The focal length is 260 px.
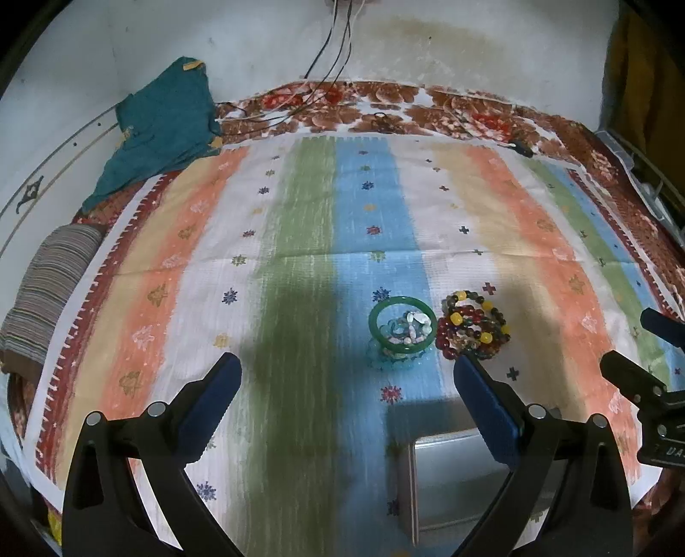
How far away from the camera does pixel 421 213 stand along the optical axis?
0.397 metres

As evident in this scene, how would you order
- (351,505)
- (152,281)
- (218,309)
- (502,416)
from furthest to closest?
1. (152,281)
2. (218,309)
3. (351,505)
4. (502,416)

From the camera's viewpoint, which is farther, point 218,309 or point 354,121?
point 354,121

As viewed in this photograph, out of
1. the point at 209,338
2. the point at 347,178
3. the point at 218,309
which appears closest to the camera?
the point at 209,338

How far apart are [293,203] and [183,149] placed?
450 millimetres

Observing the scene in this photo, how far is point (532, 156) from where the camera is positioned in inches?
22.78

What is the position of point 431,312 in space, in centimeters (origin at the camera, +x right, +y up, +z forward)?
(9.6, -3.5, 28.9)

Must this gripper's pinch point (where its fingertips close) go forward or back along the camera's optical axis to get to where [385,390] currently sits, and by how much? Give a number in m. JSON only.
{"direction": "forward", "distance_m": 0.113}

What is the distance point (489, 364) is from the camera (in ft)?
0.824

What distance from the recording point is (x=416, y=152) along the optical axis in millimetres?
531

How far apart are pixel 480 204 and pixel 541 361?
0.293 m

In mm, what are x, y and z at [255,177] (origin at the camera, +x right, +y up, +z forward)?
(-185, 211, 476)

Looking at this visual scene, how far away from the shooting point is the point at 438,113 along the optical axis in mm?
656

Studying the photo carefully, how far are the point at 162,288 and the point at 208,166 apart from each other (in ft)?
1.165

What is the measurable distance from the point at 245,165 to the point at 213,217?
0.179 metres

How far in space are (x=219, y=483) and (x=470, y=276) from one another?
0.378 metres

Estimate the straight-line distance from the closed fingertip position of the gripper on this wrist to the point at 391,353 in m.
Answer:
0.149

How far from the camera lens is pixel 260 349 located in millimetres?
267

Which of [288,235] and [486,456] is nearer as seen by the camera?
[486,456]

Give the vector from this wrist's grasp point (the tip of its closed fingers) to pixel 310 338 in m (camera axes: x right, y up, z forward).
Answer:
(-0.039, -0.025, 0.145)

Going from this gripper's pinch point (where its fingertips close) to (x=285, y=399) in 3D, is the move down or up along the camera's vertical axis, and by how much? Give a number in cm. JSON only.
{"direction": "down", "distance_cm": 8.0}

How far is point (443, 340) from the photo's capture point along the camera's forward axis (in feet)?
0.889

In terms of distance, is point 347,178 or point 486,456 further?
point 347,178

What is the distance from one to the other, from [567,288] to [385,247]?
11.78 inches

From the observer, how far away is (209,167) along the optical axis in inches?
20.46

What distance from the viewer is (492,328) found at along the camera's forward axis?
273 millimetres

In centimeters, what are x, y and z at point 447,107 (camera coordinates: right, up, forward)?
(32.0, 56.2, 66.4)
